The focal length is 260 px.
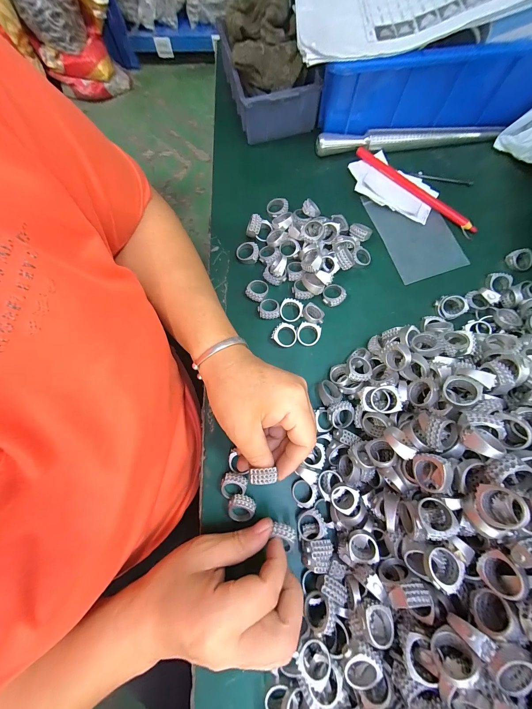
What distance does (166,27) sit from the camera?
1529mm

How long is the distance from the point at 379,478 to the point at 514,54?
429mm

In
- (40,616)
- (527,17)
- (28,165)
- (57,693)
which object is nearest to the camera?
(28,165)

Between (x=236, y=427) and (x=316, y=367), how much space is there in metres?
0.114

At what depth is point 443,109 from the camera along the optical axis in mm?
303

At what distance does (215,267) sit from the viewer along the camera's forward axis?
302mm

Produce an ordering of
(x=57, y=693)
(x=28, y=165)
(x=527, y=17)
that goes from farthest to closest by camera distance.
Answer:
(x=527, y=17) > (x=57, y=693) > (x=28, y=165)

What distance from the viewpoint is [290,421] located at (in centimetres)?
19.1

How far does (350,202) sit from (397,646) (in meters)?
0.411

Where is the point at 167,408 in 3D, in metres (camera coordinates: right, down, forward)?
(-0.084, 0.046, 0.225)

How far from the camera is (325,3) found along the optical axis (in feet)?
0.896

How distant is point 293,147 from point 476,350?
0.323 meters

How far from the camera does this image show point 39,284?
12.6 centimetres

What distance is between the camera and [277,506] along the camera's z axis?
24.5cm

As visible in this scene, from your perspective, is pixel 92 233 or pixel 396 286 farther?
pixel 396 286

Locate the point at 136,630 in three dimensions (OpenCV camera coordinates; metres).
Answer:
(-0.087, 0.186, 0.178)

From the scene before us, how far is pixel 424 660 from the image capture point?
0.170 meters

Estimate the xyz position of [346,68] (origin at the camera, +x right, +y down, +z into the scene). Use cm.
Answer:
(7.8, -28.0, 25.8)

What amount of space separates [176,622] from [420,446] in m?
0.198

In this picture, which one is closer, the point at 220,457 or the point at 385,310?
the point at 220,457

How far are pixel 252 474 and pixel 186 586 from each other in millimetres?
81

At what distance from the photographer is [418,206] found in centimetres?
30.7
